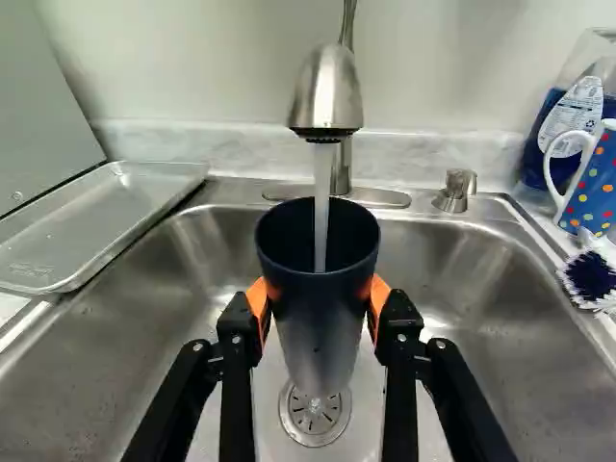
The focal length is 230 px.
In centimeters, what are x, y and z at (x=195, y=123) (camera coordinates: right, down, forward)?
(-24.0, -23.2, 45.4)

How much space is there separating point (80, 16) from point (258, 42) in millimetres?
322

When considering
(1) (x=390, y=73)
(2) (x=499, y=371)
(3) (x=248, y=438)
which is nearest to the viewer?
(3) (x=248, y=438)

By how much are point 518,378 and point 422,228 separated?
0.224 metres

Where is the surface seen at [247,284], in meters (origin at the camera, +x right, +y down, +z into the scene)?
(-0.142, 0.091, 0.474)

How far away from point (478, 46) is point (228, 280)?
58.1cm

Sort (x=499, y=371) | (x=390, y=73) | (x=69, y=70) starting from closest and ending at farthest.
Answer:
(x=499, y=371) < (x=390, y=73) < (x=69, y=70)

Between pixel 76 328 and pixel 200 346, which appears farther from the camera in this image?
pixel 76 328

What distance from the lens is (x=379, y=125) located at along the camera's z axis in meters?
0.424

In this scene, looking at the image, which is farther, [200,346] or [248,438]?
[200,346]

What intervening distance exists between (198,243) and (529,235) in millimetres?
526

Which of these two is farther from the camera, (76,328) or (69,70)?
(69,70)

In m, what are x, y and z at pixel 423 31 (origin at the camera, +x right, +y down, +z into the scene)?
(0.160, -0.312, 0.334)

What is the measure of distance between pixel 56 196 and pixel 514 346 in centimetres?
74.2

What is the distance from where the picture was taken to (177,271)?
38.8cm

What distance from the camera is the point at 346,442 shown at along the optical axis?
1.041 ft

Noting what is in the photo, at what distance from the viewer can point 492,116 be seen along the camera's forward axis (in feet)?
1.280

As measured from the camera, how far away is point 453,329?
408 mm

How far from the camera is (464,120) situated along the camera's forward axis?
0.401 m

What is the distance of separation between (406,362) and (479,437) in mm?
36

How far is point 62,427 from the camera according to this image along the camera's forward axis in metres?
0.229

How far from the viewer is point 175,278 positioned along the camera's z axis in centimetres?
38.6

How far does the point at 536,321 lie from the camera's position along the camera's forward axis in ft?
0.862
